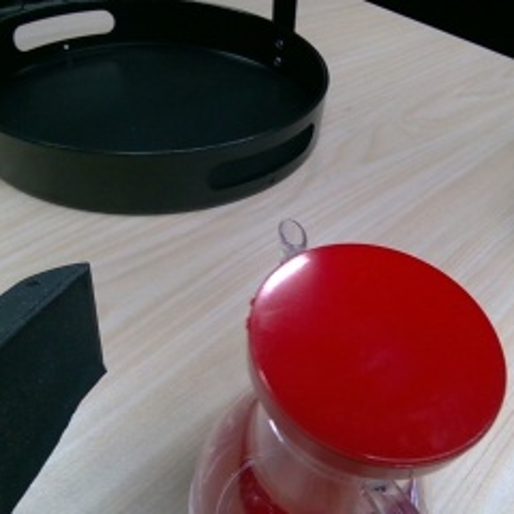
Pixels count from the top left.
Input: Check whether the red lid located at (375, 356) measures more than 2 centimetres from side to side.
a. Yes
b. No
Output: a
